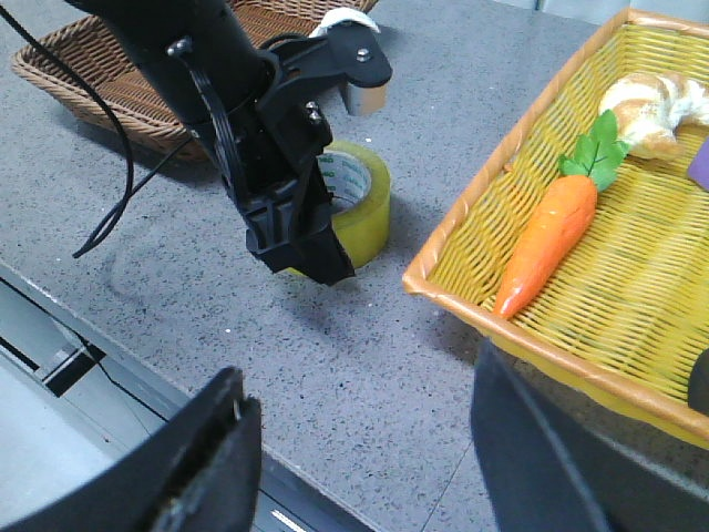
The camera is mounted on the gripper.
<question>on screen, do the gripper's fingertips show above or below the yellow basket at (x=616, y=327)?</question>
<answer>Below.</answer>
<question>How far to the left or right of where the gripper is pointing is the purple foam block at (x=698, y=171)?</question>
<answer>Right 10.7 in.</answer>
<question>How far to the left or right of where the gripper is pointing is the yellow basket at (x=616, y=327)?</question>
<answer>Right 6.7 in.</answer>
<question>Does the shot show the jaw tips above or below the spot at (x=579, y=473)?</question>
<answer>Above.</answer>
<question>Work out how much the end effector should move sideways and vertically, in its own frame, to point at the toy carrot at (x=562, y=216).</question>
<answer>Right 5.7 in; down 1.6 in.</answer>
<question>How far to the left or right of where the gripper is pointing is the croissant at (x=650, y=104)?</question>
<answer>Right 9.2 in.</answer>
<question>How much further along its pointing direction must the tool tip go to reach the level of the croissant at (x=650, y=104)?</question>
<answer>14.1 in.</answer>
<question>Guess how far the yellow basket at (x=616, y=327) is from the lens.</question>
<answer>14.2 in.</answer>
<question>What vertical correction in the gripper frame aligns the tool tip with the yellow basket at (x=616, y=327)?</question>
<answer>Down 4.0 in.</answer>
